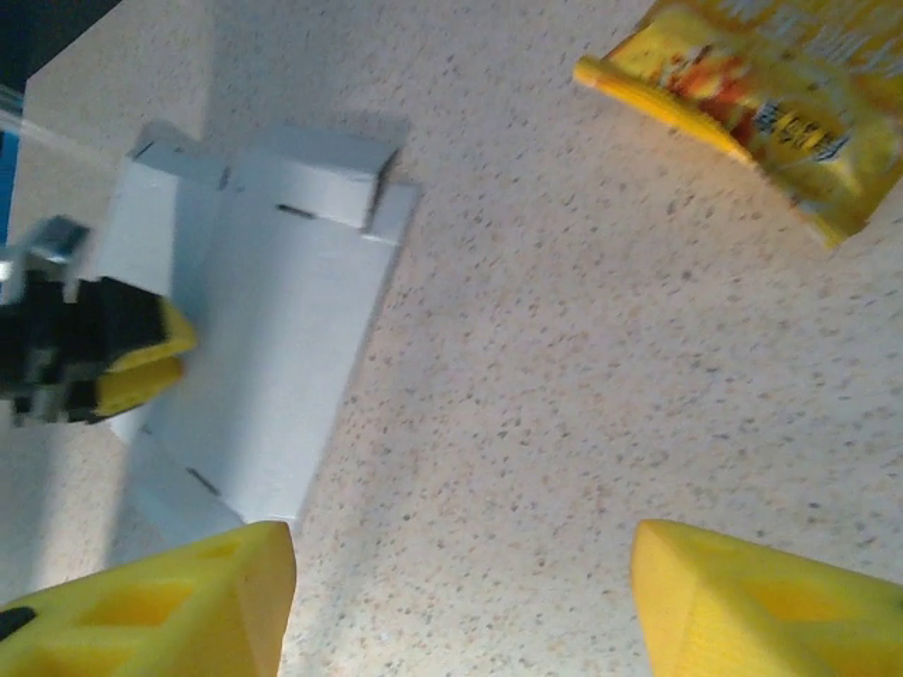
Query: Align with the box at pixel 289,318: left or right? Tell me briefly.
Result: Left, that's it.
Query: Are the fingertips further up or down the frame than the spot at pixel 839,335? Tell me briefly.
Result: In the frame, the fingertips appear further down.
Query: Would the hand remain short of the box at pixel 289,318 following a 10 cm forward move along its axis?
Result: yep
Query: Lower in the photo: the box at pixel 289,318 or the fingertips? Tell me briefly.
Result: In the photo, the fingertips appear lower than the box at pixel 289,318.
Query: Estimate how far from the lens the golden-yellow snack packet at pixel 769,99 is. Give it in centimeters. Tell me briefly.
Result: The depth is 19.5 cm.
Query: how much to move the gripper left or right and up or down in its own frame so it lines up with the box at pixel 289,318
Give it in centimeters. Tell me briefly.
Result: It's 11.0 cm to the left and 7.2 cm down.
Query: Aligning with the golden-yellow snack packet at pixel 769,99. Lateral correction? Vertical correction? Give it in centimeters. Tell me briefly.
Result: Roughly 11.1 cm to the right and 6.4 cm up.
